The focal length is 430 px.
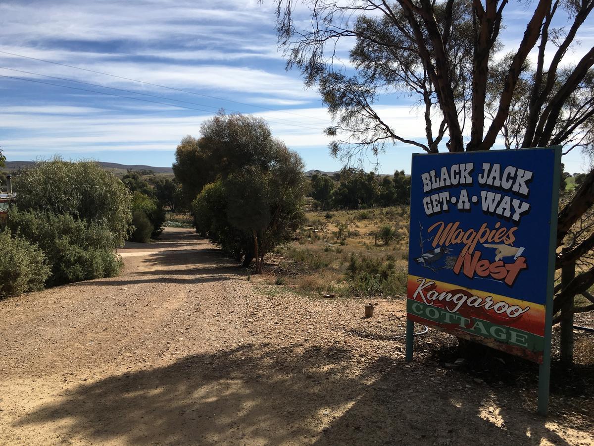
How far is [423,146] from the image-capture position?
9.84 metres

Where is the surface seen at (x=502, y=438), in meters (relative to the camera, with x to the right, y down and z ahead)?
(1.82, 1.90, 3.83)

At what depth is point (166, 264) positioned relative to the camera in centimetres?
2194

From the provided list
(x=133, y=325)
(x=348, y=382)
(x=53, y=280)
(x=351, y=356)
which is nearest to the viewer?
(x=348, y=382)

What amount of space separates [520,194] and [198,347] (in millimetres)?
5144

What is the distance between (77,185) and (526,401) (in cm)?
1893

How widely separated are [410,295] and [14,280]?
9.96m

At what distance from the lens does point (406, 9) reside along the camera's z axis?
23.9 feet

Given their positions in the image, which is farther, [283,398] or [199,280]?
[199,280]

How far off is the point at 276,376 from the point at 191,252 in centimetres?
2340

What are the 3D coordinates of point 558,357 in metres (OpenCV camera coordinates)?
(3.54, 1.81, 5.86)

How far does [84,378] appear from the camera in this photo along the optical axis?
18.9 feet

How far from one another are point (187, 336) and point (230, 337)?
79 cm

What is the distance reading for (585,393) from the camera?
15.8 ft

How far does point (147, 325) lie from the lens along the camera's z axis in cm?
832

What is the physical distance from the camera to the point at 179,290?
1223 centimetres

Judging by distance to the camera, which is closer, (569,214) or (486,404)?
(486,404)

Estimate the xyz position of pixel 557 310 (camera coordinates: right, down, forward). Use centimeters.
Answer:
(329, 110, 548)

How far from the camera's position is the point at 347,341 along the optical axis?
6.88 metres

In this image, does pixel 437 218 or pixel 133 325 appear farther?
pixel 133 325

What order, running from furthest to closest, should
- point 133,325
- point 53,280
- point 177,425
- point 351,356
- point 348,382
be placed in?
point 53,280 → point 133,325 → point 351,356 → point 348,382 → point 177,425

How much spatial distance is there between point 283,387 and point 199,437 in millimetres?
1312

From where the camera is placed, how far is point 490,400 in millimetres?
4629
